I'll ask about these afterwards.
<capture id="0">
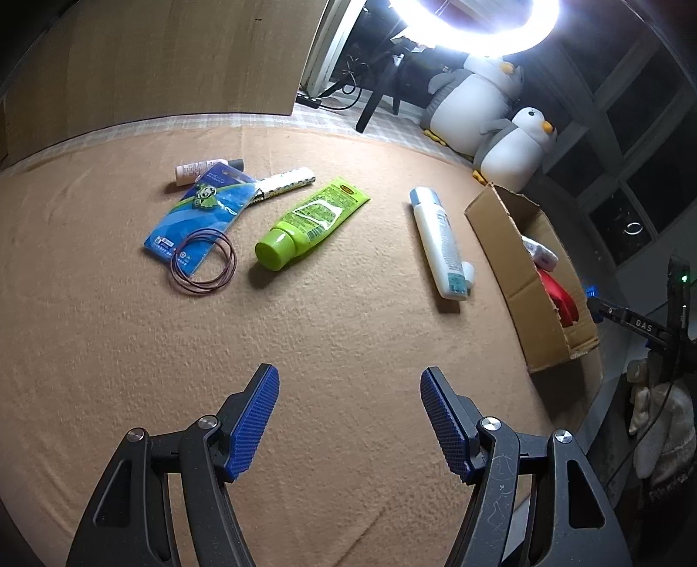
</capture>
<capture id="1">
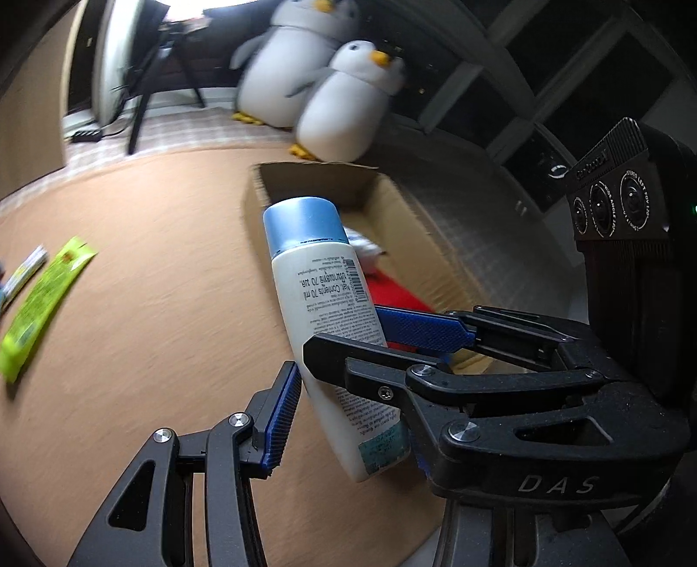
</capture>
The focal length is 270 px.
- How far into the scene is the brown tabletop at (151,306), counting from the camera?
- Roughly 7.1 inches.
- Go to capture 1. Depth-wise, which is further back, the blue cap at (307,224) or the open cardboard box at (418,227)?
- The open cardboard box.
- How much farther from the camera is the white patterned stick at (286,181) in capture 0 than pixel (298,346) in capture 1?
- 5.2 inches.
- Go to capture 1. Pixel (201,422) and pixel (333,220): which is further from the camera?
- Pixel (201,422).
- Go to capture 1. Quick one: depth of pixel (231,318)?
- Roughly 8.3 inches.
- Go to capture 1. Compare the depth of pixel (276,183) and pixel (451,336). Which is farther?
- Pixel (276,183).
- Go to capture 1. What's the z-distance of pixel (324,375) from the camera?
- Roughly 4.0 inches.
